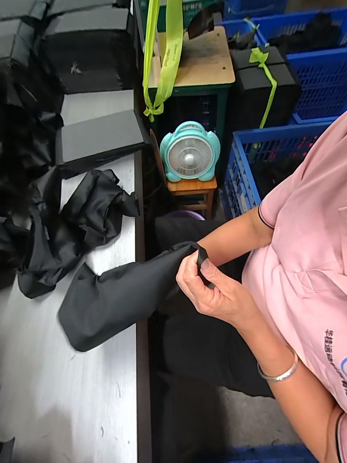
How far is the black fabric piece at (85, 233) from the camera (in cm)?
40.5
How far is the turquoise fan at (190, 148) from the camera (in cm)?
81.4
